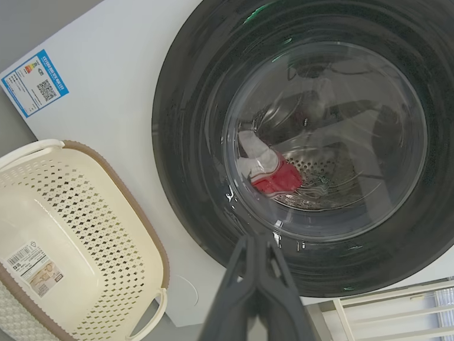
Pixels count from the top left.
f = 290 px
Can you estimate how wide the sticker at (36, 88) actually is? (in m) ~0.065 m.
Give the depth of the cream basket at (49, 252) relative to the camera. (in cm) ~45.5 cm.
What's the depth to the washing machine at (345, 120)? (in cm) ~41.8 cm.
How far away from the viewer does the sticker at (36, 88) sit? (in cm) ~41.7 cm.
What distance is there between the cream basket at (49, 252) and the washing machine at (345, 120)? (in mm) ~510 mm.
